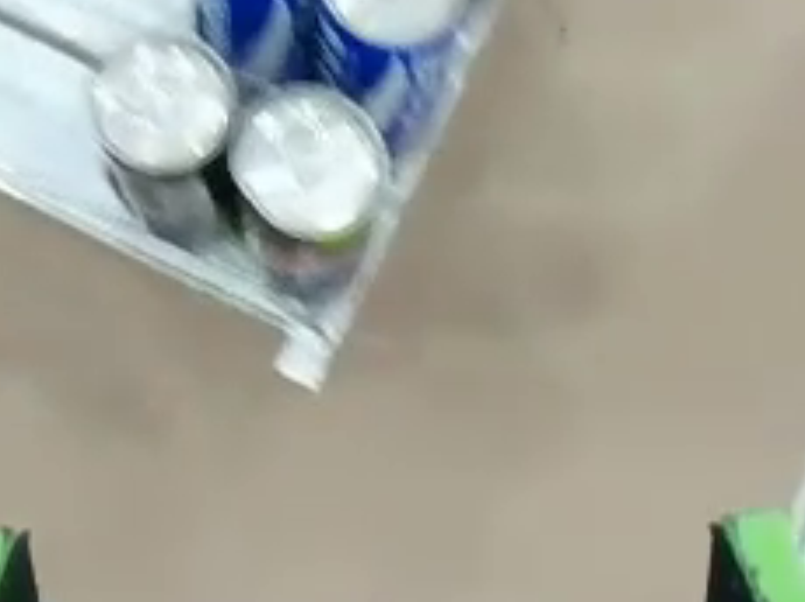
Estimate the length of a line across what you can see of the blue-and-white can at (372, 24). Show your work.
Physical size ≈ 4.8 cm
Endpoints: (319, 12), (452, 43)
Size in the image = sqrt((452 - 319)^2 + (43 - 12)^2) = 137 px
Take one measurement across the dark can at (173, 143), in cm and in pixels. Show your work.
Physical size ≈ 4.3 cm
Endpoints: (103, 143), (225, 143)
Size in the image = 225 - 103 = 122 px
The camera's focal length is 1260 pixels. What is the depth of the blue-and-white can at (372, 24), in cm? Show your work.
Depth = focal length * physical size / size in the image = 1260 * 4.8 / 137 = 44.1 cm
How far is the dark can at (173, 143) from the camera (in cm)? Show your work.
Depth = focal length * physical size / size in the image = 1260 * 4.3 / 122 = 44.4 cm
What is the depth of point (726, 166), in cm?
57.8
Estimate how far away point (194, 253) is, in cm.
53.4
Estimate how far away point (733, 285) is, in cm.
56.0
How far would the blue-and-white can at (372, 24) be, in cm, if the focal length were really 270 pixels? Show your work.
Depth = focal length * physical size / size in the image = 270 * 4.8 / 137 = 9.5 cm
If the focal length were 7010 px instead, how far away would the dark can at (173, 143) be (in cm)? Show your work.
Depth = focal length * physical size / size in the image = 7010 * 4.3 / 122 = 247.1 cm
